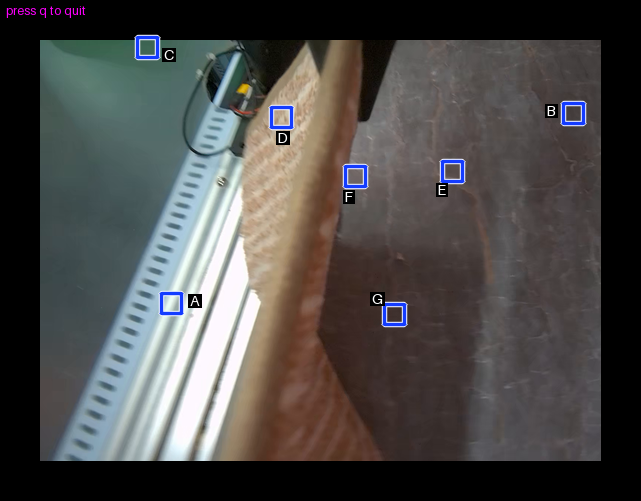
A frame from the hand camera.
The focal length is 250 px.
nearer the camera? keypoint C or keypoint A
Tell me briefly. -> Should be keypoint A.
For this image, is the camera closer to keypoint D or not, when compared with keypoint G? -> yes
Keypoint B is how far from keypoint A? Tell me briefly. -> Looks like 41.7 centimeters.
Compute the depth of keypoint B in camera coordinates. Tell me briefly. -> That's 21.2 centimeters.
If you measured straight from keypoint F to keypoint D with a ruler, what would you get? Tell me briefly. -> ~11.2 centimeters
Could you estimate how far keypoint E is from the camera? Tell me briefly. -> 22.4 centimeters or so.
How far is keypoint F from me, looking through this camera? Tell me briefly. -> Close to 24.4 centimeters.
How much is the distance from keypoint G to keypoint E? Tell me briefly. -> Around 13.8 centimeters.
